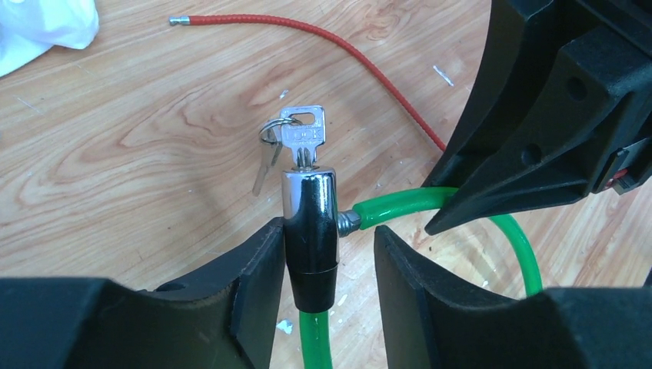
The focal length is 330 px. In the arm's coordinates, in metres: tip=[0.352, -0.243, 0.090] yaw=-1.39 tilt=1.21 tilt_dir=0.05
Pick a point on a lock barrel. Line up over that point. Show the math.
Lock barrel: at (309, 223)
Going straight down, the gripper lands at: (330, 229)
Error right in the image: about -0.015 m
Error up in the image: about -0.002 m
Image right, in the arm's axes = (cos(yaw), sin(yaw)) = (cos(-1.39), sin(-1.39)) = (0.180, -0.984)
Image up, in the arm's axes = (-sin(yaw), cos(yaw)) = (0.984, 0.180)
Move = error right * image right + error up * image up = -0.015 * (0.180, -0.984) + (-0.002) * (0.984, 0.180) = (-0.005, 0.014) m
Target = tip + move = (0.352, -0.243) + (-0.005, 0.014) = (0.347, -0.229) m
Length of the move = sqrt((-0.005)^2 + 0.014^2) = 0.015 m
Lined up before the move (within 0.02 m)? 0.015 < 0.02, so yes
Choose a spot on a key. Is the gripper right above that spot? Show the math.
Key: at (304, 137)
Going straight down, the gripper lands at: (330, 229)
Error right in the image: about -0.020 m
Error up in the image: about 0.029 m
Image right, in the arm's axes = (cos(yaw), sin(yaw)) = (cos(-1.39), sin(-1.39)) = (0.180, -0.984)
Image up, in the arm's axes = (-sin(yaw), cos(yaw)) = (0.984, 0.180)
Move = error right * image right + error up * image up = -0.020 * (0.180, -0.984) + 0.029 * (0.984, 0.180) = (0.025, 0.025) m
Target = tip + move = (0.352, -0.243) + (0.025, 0.025) = (0.377, -0.218) m
Length of the move = sqrt(0.025^2 + 0.025^2) = 0.035 m
Lined up (within 0.02 m)? 0.035 >= 0.02, so no
